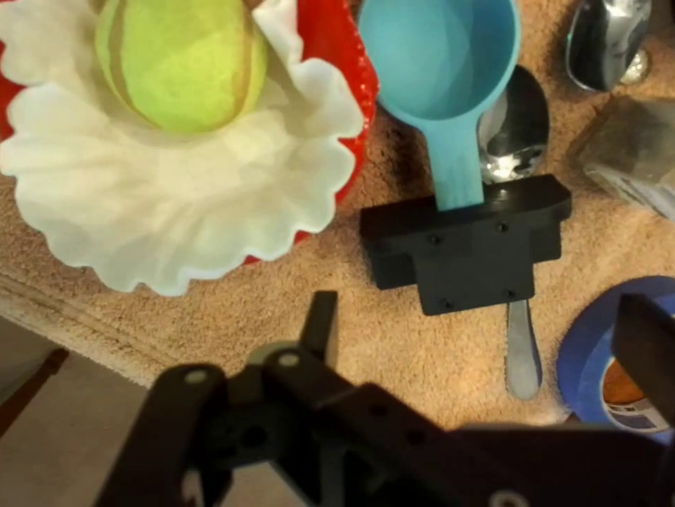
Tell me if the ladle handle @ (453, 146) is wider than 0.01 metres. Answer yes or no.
Yes.

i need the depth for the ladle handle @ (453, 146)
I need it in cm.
23.2

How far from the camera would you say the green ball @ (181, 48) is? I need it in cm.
18.1

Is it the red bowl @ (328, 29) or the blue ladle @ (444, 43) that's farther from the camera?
blue ladle

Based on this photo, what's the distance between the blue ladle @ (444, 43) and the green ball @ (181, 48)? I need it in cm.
11.5

